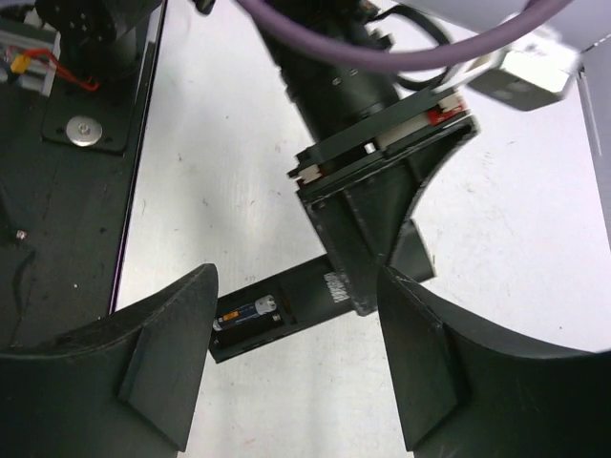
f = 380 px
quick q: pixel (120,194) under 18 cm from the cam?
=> No
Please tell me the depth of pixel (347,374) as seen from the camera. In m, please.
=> 0.384 m
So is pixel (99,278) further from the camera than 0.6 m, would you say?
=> No
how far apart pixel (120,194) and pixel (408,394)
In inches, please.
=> 12.7 in
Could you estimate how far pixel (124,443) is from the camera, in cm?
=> 7.6 cm
